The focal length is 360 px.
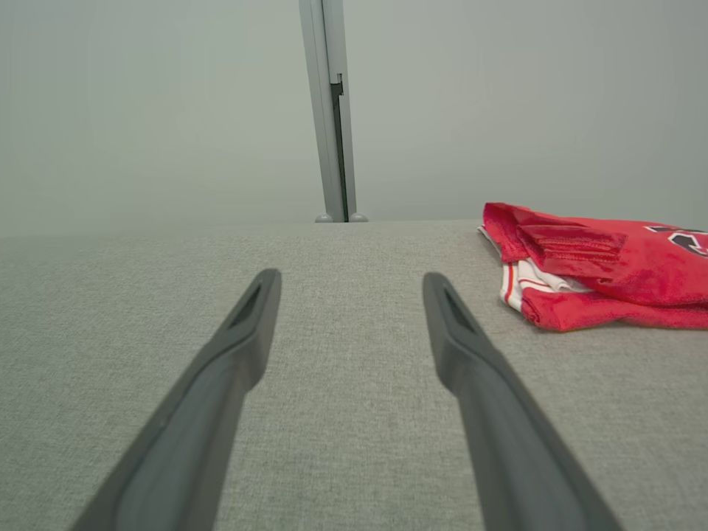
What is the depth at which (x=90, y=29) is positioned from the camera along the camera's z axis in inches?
23.39

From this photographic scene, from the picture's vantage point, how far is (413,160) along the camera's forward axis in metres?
0.653

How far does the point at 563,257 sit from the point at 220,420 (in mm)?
276

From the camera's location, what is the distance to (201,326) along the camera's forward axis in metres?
0.274

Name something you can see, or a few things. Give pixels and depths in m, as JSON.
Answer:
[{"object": "post", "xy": [331, 110], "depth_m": 0.633}]

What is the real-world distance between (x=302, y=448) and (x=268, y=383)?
0.049 m

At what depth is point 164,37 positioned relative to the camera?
0.590 metres

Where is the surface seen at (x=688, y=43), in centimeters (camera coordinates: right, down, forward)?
(50.2, -33.3, 50.4)

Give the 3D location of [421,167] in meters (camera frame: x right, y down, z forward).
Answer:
(0.124, -0.181, 0.659)

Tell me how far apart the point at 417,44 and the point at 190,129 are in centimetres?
43.4

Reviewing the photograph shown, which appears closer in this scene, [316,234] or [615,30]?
[316,234]

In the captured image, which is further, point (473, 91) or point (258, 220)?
point (258, 220)

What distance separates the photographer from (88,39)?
1.979 ft

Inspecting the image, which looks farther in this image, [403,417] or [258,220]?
[258,220]

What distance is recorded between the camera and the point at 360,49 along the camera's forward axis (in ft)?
1.865

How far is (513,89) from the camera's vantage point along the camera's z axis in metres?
0.571

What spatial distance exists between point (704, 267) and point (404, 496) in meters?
0.276

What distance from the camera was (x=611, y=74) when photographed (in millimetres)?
541
